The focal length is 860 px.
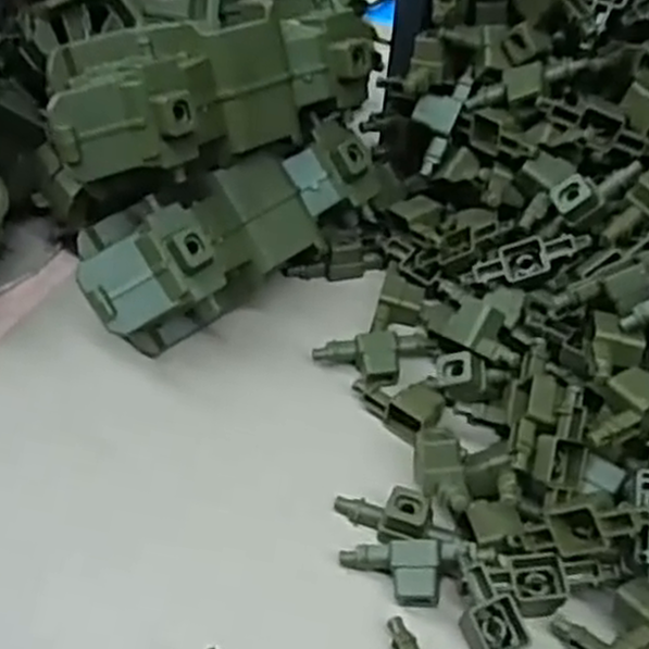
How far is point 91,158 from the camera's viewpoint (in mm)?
406

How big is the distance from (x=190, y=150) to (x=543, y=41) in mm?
199

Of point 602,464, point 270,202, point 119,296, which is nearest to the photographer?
point 602,464

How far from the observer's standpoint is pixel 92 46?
0.435 meters

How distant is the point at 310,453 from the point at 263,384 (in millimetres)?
52

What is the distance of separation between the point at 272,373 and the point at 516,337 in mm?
133

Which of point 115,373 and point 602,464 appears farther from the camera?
point 115,373

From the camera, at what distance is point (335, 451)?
43.6 centimetres

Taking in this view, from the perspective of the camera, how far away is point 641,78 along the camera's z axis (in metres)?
0.450

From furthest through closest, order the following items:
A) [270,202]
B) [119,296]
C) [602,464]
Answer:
[270,202], [119,296], [602,464]

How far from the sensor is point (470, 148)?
490 mm

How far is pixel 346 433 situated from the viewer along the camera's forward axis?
443 mm

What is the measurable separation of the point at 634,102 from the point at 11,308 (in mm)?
364

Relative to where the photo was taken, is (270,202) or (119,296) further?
(270,202)

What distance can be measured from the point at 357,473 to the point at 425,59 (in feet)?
0.781

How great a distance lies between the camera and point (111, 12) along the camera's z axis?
0.491 metres

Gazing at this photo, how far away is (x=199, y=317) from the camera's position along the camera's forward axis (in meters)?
0.486

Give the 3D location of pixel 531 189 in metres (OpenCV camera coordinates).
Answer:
(0.113, -0.074, 0.470)

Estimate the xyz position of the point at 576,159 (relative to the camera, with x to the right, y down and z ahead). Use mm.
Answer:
(136, -89, 464)

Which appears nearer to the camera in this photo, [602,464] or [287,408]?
[602,464]

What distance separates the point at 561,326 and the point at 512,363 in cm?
4.2

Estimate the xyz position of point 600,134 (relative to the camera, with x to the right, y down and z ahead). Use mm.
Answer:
(146, -101, 455)

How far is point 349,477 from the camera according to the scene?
0.424 meters
